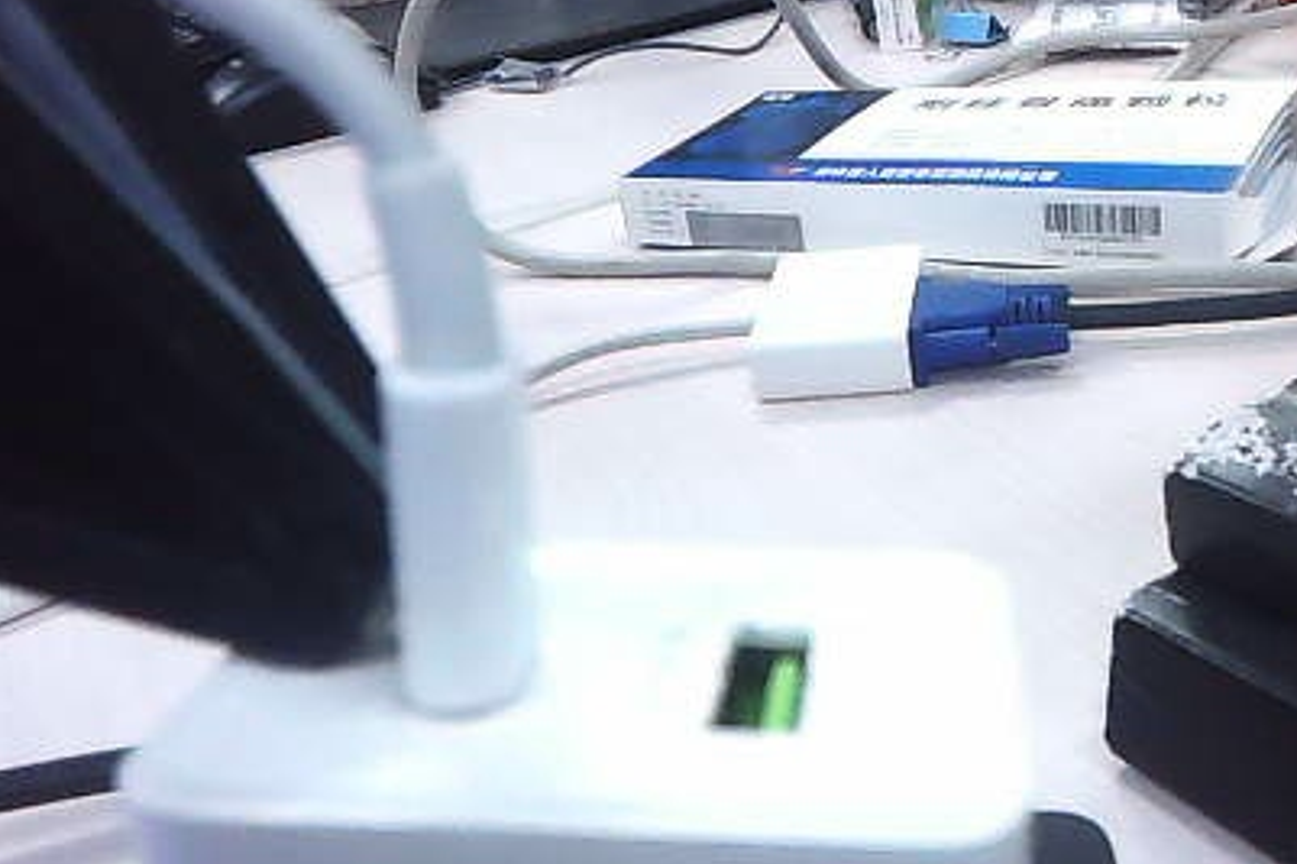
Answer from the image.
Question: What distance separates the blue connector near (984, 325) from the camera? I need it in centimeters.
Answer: 34.9 centimeters

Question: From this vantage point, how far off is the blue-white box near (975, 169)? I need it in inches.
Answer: 16.4 inches

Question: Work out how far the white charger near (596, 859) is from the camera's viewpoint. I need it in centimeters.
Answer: 6.7 centimeters

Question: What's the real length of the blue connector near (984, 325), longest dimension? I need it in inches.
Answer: 1.5 inches

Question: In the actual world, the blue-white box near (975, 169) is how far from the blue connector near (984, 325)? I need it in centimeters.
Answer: 8.4 centimeters

